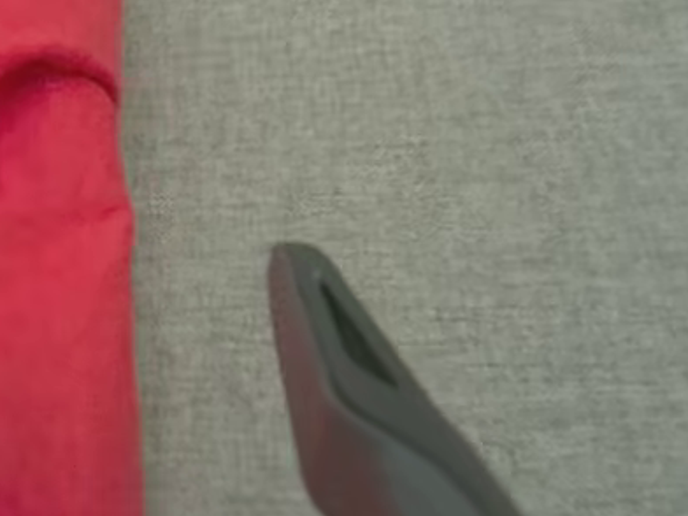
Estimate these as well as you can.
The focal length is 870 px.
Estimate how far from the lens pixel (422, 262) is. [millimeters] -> 153 mm
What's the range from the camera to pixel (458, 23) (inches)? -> 6.9 in
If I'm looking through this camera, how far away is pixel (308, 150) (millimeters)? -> 159 mm
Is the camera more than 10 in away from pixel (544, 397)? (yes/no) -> no
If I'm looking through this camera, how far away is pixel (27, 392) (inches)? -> 4.7 in
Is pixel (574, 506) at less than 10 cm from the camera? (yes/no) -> no
